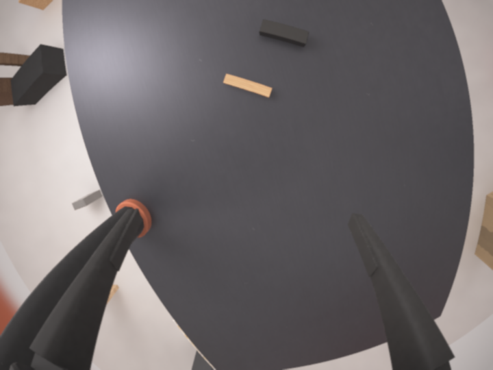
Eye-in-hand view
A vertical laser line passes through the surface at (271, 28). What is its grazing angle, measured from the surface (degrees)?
90
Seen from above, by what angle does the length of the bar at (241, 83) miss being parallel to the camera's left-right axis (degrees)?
19
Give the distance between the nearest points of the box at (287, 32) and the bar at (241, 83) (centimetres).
9.2
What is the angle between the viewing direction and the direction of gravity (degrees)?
18
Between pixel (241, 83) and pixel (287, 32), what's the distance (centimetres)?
12.5
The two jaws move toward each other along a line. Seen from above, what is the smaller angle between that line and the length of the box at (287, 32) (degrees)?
13
